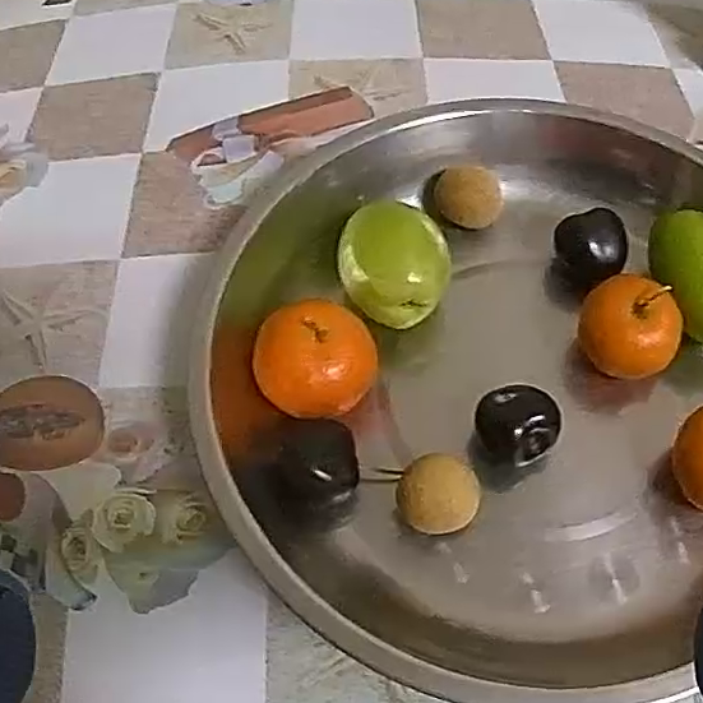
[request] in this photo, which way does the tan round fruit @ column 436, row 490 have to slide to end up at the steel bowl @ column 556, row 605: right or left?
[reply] right
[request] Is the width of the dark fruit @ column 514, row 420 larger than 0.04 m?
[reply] no
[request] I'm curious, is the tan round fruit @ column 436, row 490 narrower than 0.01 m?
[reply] no
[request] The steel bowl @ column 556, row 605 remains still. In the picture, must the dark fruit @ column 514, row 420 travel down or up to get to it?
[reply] down
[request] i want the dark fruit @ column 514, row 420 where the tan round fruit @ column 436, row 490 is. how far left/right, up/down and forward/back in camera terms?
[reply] left: 0.026 m; down: 0.021 m; back: 0.009 m
